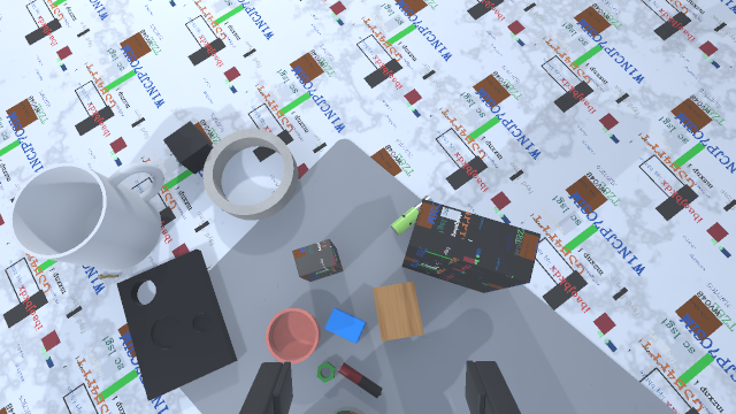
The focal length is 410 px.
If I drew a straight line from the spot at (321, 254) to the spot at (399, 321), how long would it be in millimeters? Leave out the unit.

91

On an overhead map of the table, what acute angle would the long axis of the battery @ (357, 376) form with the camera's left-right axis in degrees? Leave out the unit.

32

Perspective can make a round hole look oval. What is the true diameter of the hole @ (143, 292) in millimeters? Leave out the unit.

26

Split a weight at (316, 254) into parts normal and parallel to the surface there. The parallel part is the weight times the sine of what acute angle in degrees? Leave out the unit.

0

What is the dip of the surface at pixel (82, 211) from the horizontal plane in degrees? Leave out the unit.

90

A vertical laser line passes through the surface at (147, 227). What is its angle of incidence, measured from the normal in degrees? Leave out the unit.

90

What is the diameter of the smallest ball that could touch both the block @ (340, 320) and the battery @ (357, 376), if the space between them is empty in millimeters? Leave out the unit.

22

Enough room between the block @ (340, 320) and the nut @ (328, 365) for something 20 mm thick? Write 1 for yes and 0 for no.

1

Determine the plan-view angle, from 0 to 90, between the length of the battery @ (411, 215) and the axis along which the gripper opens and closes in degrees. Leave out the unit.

39

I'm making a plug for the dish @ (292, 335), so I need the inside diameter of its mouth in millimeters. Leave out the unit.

45

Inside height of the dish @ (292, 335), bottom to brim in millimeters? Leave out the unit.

16

